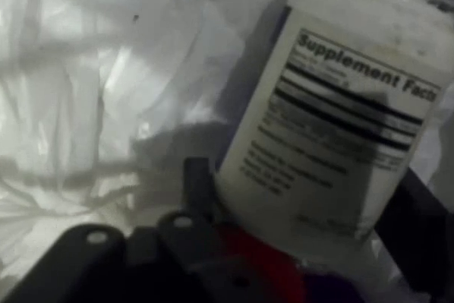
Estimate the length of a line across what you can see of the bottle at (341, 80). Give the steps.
True size ≈ 4.1 cm
Edges: (273, 46), (426, 123)
Size in pixels = √((426 − 273)² + (123 − 46)²) = 171 px
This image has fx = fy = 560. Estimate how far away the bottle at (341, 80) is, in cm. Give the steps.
Distance from the camera = focal length × true size / size in pixels = 560 × 4.1 / 171 = 13.4 cm
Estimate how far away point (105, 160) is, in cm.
17.4
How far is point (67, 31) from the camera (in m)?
0.16
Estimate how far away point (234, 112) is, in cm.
17.5
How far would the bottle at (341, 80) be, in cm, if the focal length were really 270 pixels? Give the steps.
Distance from the camera = focal length × true size / size in pixels = 270 × 4.1 / 171 = 6.5 cm
